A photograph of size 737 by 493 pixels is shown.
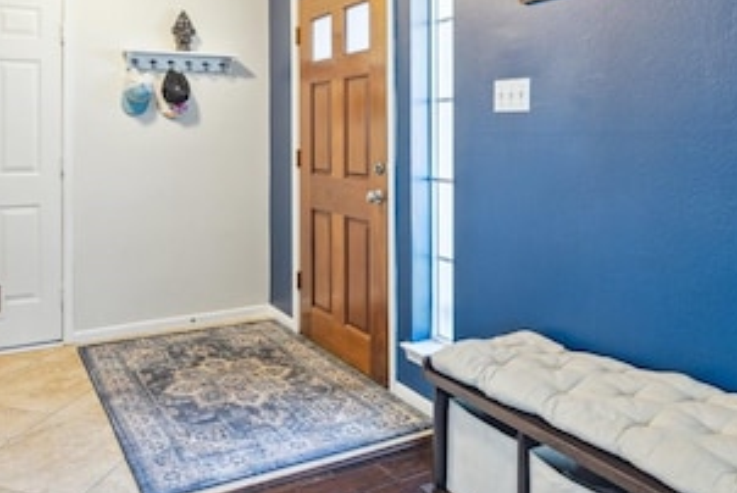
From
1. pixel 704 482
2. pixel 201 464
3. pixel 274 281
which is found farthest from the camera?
pixel 274 281

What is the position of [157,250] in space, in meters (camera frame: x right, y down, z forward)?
(-1.30, 0.01, 3.69)

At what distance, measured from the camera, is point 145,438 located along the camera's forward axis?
2.47m

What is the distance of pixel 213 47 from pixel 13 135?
128cm

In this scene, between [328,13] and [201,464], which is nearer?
[201,464]

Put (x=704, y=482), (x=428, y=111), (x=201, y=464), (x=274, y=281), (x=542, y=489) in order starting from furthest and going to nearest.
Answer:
(x=274, y=281) → (x=428, y=111) → (x=201, y=464) → (x=542, y=489) → (x=704, y=482)

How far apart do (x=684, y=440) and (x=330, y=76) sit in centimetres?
238

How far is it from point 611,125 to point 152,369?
237cm

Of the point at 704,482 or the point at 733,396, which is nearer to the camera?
the point at 704,482

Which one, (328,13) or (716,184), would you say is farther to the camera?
(328,13)

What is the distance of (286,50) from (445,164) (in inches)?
56.0

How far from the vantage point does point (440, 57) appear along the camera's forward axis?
2.81m

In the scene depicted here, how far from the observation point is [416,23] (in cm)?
274

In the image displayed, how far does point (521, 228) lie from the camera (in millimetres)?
2346

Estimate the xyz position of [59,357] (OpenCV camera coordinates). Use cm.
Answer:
(-167, 58, 326)

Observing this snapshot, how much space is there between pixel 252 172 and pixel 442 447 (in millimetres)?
2396

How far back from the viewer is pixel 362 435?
103 inches

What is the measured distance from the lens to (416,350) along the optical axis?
2813 millimetres

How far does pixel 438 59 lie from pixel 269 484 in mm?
1872

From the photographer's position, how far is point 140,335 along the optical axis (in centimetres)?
366

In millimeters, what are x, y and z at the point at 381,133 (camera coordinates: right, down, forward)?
(45, -552, 2935)

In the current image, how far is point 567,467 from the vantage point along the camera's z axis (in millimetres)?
1774

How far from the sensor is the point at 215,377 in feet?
10.1
